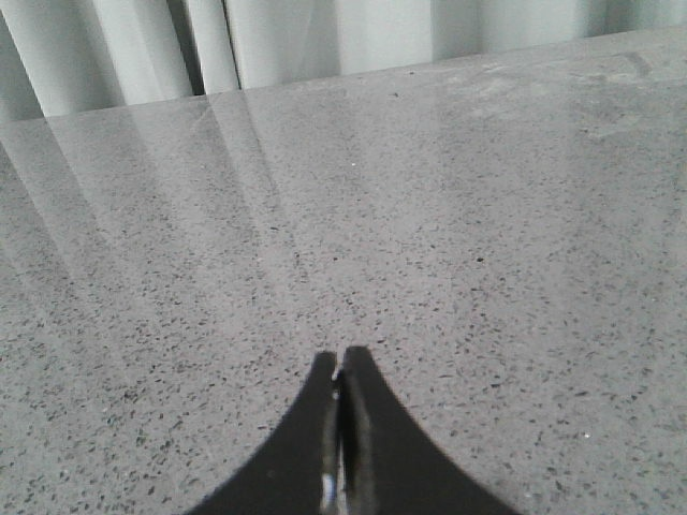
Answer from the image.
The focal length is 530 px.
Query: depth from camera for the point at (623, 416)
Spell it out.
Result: Seventeen centimetres
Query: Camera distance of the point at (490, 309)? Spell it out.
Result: Twenty-three centimetres
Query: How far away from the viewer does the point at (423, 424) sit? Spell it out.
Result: Eighteen centimetres
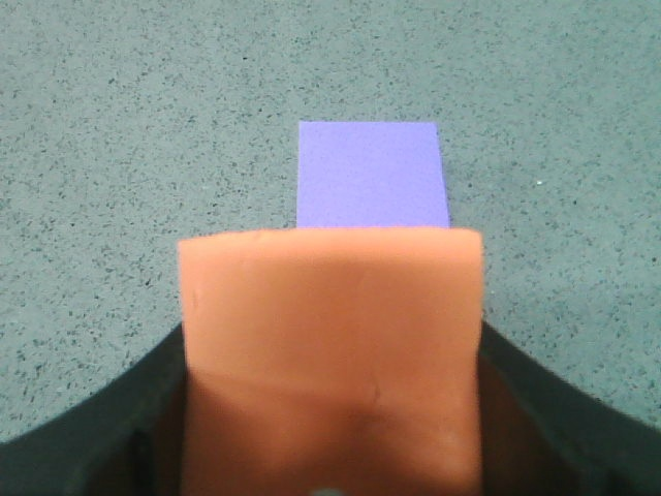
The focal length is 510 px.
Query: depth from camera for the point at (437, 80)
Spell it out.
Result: Thirty-one centimetres
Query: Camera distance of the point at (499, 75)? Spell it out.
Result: Thirty-two centimetres
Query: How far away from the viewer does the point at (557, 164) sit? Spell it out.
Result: Twenty-eight centimetres
